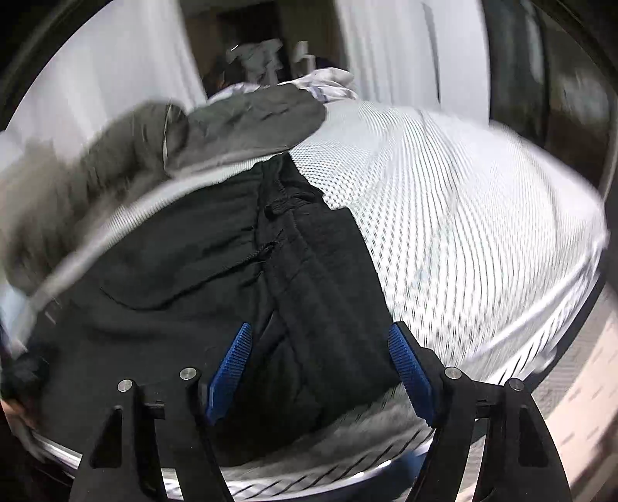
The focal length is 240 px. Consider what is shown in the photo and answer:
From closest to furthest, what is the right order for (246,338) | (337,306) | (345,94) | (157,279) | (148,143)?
(246,338)
(337,306)
(157,279)
(148,143)
(345,94)

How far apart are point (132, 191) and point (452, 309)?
925mm

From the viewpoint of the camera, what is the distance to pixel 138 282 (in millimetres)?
221

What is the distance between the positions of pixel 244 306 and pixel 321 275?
0.066m

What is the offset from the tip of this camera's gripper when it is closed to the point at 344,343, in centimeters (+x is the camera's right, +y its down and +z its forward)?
(1.4, 0.9, 0.3)

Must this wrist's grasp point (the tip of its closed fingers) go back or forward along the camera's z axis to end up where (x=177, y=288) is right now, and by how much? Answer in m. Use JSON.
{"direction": "forward", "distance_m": 0.073}

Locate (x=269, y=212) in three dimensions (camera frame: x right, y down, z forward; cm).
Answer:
(-5.3, -5.7, 25.0)

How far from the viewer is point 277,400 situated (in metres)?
0.118

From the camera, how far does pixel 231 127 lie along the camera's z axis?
0.690m

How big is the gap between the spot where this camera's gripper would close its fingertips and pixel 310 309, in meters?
0.026

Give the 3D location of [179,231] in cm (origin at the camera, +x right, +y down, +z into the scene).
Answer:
(-18.5, -4.4, 27.5)

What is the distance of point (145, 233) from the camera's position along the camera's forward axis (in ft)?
1.002

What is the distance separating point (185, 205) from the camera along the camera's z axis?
33.0 cm

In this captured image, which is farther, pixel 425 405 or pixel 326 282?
pixel 326 282

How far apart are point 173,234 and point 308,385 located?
0.869 ft

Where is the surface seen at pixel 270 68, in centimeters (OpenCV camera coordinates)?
(-75.3, -311.1, 272.8)

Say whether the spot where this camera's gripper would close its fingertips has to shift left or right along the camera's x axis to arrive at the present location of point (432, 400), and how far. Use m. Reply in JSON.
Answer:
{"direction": "right", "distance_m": 0.036}

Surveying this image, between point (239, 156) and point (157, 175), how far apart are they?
14.28 inches

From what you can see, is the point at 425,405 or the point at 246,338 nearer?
the point at 425,405

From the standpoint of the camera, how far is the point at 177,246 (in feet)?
0.806

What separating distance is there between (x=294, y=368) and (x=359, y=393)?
0.137 ft

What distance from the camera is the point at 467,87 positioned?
3.296 ft

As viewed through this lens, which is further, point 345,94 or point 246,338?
point 345,94

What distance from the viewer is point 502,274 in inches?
5.78

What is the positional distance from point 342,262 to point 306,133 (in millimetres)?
529

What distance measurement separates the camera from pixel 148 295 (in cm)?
20.5

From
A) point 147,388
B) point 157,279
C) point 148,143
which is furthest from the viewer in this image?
point 148,143
